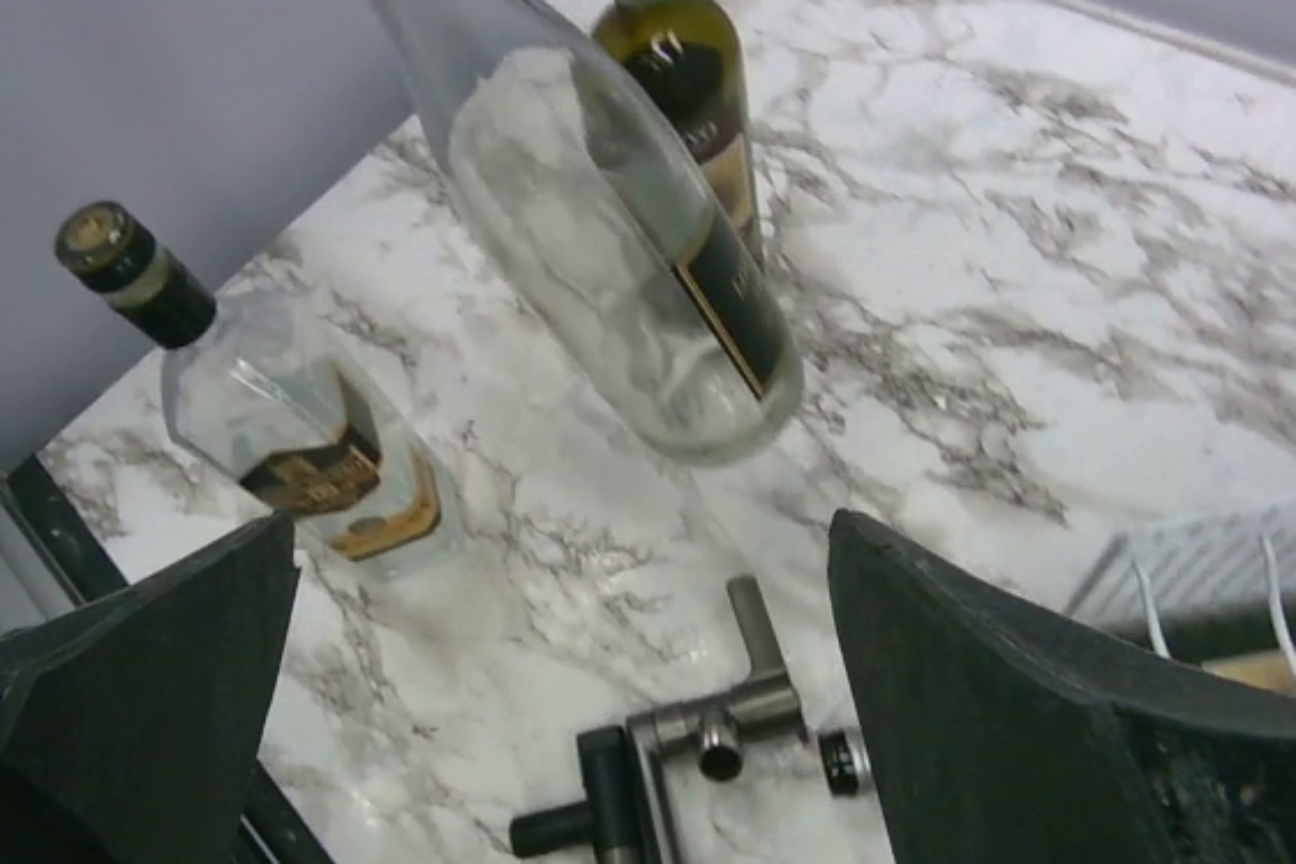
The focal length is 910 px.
If the picture were mirrored top-to-bottom, would the wine bottle at pixel x=266, y=398 then sit nearer the top edge than the black cap at pixel x=116, y=259?
[A] yes
[B] no
A
Viewing this photo on a small screen that starts at the top and scrolls down, which of the black cap at pixel x=116, y=259 or the wine bottle at pixel x=266, y=398 comes into view first?
[A] the black cap
[B] the wine bottle
A
